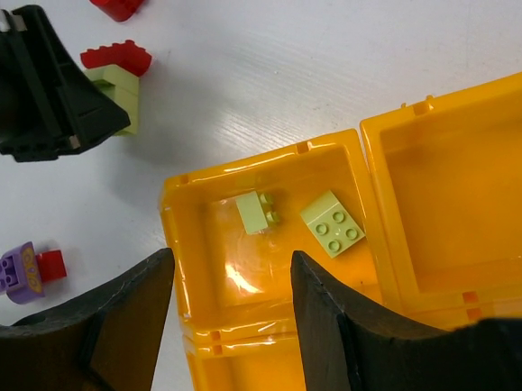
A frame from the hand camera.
(1) Viewing this photo on a small screen that starts at the top and scrolls down, which of the red lego at column 129, row 56 or the yellow-green lego at column 327, row 218 comes into view first?
Solution: the red lego
(2) If I poke the left side of the yellow-green lego at column 327, row 218, as seen in the image, does it move closer to the red lego at column 129, row 56?
Solution: no
(3) Measured horizontally, which is nearer the left border of the photo: the yellow-green lego at column 327, row 218 or the red lego at column 129, row 56?
Solution: the red lego
(4) Would a line sliding down from the top of the photo reach the yellow-green lego at column 327, row 218 before the red lego at column 129, row 56?
Solution: no
